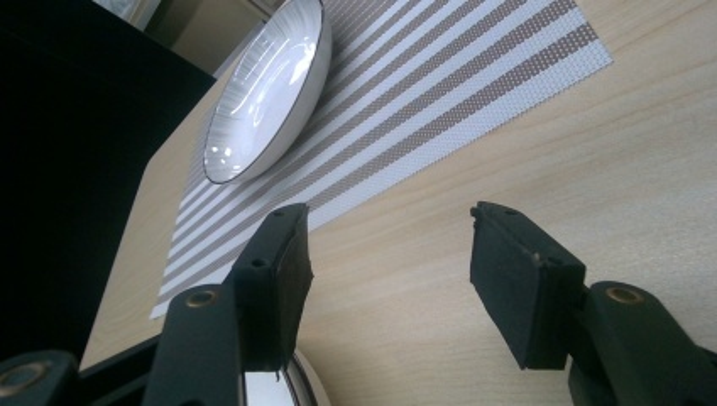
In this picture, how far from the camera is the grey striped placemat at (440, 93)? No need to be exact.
approx. 205 mm
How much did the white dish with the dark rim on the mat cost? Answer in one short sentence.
I can't tell what the dish cost from this photo.
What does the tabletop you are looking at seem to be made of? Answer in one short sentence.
The tabletop seems to be made of light-coloured wood or a wood-look laminate.
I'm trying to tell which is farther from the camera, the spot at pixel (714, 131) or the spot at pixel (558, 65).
the spot at pixel (558, 65)
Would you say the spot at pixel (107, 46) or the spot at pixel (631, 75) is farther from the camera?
the spot at pixel (107, 46)
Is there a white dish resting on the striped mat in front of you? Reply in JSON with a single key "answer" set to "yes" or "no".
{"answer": "yes"}
